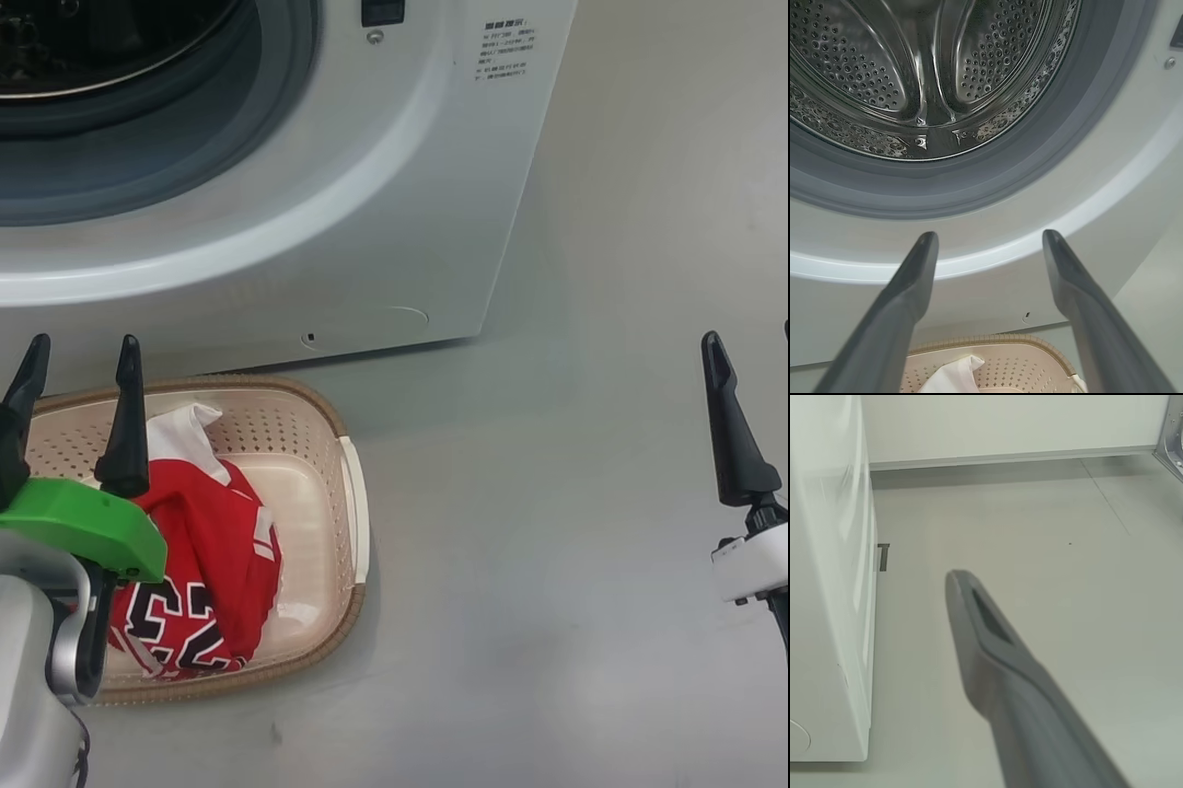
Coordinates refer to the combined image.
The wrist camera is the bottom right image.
Query: Which of these two is further from the camera: point <1116, 446>, point <986, 749>?
Result: point <1116, 446>
Query: Which of these two is further from the camera: point <1166, 739>, point <1157, 496>?
Result: point <1157, 496>
Query: Which of these two is further from the camera: point <1049, 455>, point <851, 671>?
Result: point <1049, 455>
